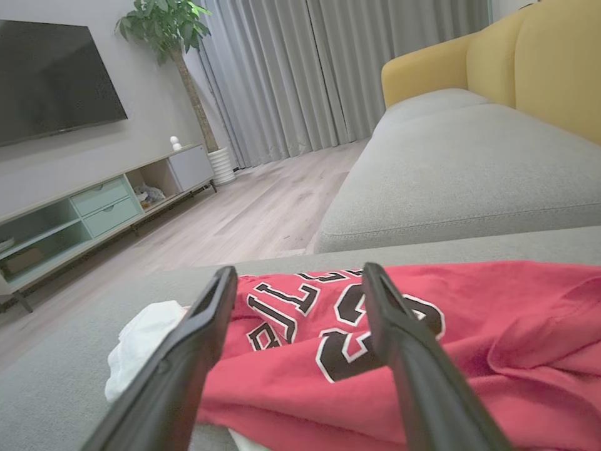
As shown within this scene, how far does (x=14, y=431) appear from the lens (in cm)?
26.2

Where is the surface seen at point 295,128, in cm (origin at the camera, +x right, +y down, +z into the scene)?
(-5.6, -113.4, 373.6)

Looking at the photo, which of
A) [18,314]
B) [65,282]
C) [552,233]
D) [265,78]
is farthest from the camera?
[265,78]

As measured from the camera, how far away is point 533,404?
0.136 m

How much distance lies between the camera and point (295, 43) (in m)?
3.378

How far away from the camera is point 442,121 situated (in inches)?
43.30

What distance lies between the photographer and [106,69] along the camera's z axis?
2.601 meters

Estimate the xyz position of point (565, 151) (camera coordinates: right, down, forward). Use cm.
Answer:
(47.5, -13.2, 56.1)

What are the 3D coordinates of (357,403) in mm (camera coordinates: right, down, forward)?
(29, 90, 150)

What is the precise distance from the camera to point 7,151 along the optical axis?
1895mm

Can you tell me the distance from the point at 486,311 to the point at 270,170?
3278mm

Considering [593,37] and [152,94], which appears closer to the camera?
[593,37]

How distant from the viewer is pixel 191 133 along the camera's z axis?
3.424 metres

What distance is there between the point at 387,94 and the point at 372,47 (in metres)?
0.914

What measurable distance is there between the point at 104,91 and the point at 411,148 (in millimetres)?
2579

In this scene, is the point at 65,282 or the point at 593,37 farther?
the point at 65,282

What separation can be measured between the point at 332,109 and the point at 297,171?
106.1 cm

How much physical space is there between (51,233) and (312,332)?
213.4cm

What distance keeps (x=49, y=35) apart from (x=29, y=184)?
3.448 feet

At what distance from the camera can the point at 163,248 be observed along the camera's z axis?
1931mm

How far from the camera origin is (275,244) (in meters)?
1.489

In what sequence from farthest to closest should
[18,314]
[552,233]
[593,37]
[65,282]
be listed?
1. [65,282]
2. [18,314]
3. [593,37]
4. [552,233]
